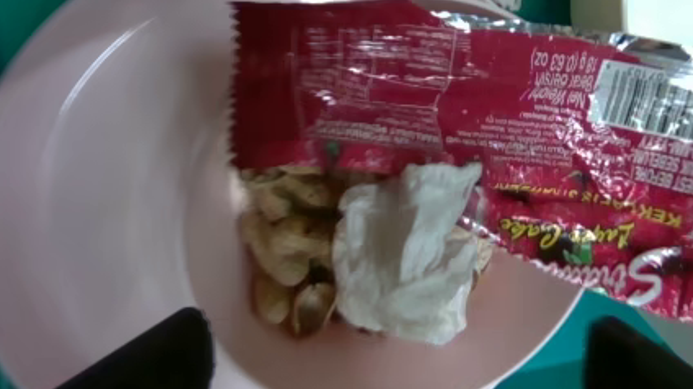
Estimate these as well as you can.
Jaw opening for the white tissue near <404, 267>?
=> ~1.4 inches
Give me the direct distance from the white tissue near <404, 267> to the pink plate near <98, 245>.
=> ~3.9 inches
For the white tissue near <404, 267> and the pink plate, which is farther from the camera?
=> The pink plate
